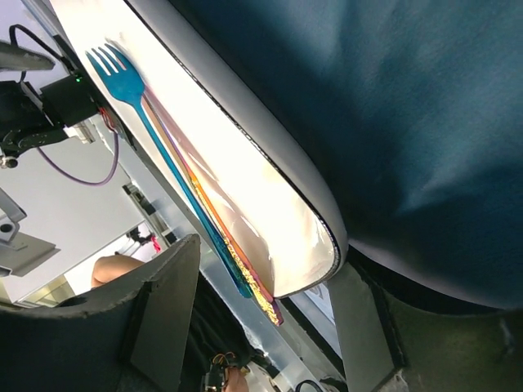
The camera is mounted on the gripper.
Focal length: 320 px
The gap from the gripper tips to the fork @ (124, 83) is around 14.8 centimeters.
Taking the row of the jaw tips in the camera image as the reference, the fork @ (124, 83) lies above it.
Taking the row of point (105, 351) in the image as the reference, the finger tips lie above it.
